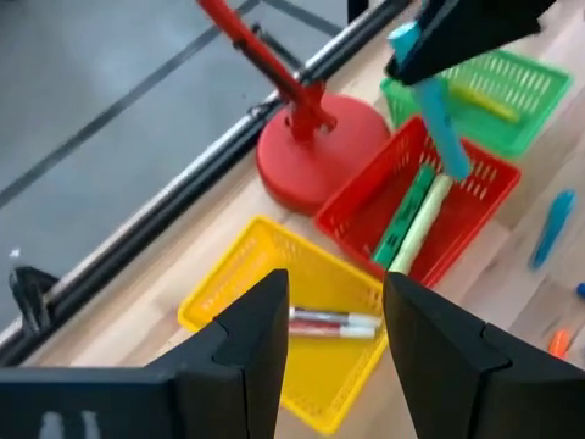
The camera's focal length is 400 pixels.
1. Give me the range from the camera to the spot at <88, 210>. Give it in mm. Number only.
1571
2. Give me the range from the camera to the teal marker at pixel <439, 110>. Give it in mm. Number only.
265
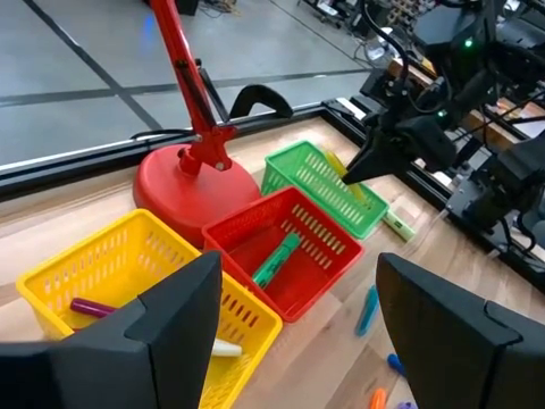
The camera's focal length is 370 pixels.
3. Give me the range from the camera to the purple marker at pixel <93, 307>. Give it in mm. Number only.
279
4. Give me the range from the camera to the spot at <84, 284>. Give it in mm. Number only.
283
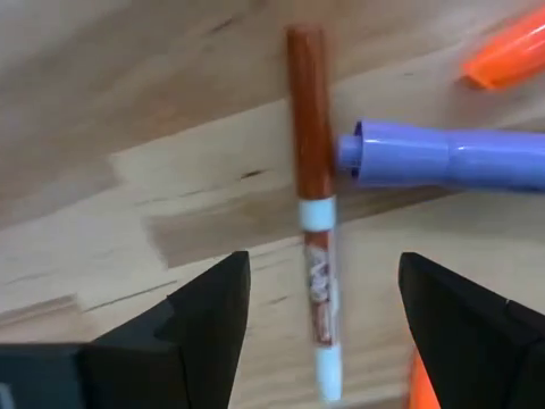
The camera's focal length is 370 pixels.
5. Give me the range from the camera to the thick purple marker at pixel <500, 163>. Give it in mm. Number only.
96
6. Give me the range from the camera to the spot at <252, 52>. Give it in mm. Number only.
102
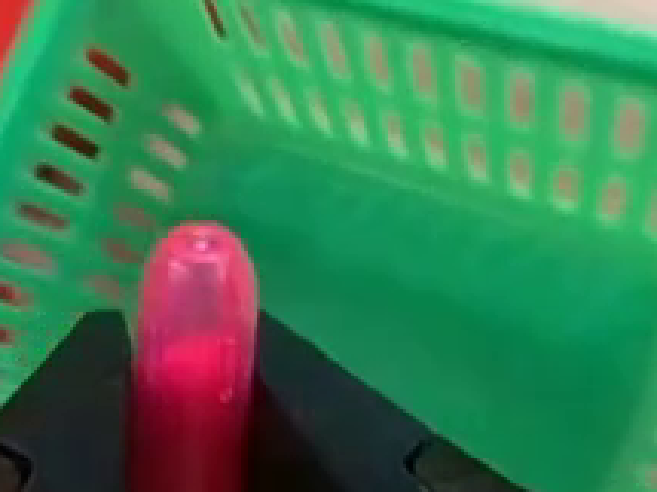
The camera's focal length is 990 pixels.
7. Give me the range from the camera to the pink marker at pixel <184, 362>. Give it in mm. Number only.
91
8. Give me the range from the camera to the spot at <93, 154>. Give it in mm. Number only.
167
